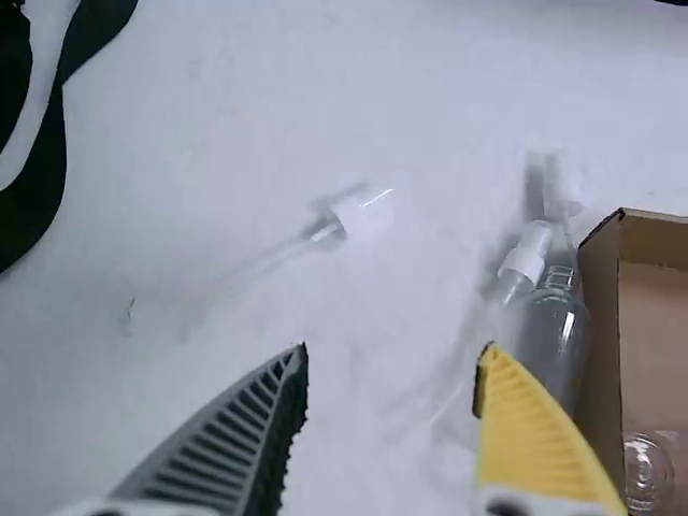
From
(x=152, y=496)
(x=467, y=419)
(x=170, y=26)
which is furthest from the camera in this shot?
(x=170, y=26)

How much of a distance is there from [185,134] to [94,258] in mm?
100

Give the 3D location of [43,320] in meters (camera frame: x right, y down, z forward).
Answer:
(-0.184, 0.037, 0.298)

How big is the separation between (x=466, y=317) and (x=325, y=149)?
0.141m

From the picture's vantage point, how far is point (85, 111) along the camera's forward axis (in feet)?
1.102

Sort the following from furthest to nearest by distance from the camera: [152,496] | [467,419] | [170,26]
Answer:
1. [170,26]
2. [467,419]
3. [152,496]

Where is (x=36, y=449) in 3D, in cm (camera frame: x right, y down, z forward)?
(-17.3, 10.6, 27.1)

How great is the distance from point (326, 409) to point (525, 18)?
0.985ft

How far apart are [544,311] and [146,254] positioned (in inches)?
9.59

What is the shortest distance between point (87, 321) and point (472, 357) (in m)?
0.232

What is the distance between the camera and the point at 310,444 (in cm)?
26.8

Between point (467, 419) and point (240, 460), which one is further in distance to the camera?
point (467, 419)

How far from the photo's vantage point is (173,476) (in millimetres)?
83

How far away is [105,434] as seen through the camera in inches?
10.73

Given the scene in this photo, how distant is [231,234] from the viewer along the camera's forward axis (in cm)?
30.5

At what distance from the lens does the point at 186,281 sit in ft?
0.977

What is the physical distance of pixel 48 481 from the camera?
0.872 feet

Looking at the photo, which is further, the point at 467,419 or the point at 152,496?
the point at 467,419

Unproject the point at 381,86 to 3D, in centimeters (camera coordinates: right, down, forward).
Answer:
(2.4, -11.9, 33.3)

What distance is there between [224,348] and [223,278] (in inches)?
1.67

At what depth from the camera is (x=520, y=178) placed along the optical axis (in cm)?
30.9

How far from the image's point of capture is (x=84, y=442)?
27.2 cm

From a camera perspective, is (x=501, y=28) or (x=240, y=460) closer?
(x=240, y=460)
